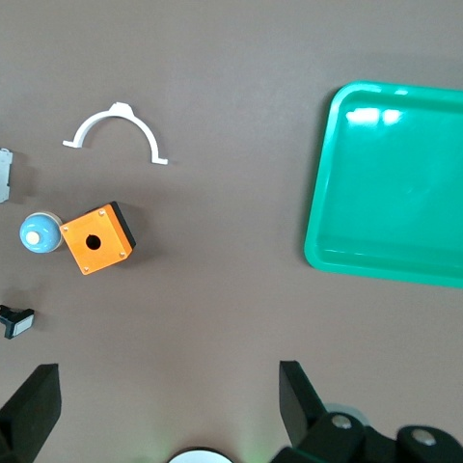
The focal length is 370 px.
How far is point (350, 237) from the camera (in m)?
0.559
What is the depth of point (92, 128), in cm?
54.4
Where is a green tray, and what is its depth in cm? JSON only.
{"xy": [407, 200], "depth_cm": 54.0}
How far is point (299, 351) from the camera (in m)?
0.613
